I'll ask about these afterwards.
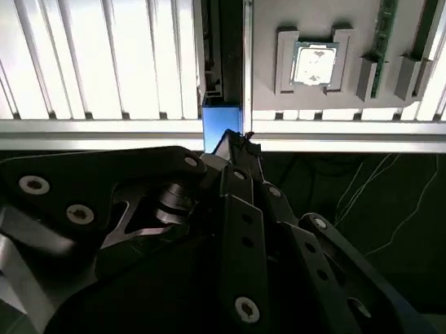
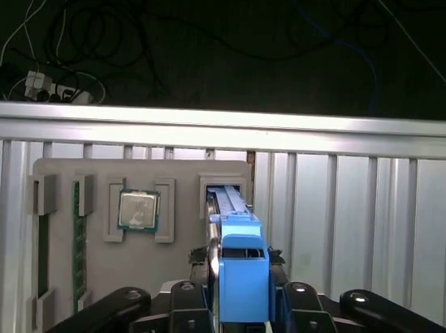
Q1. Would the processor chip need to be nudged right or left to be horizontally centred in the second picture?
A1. right

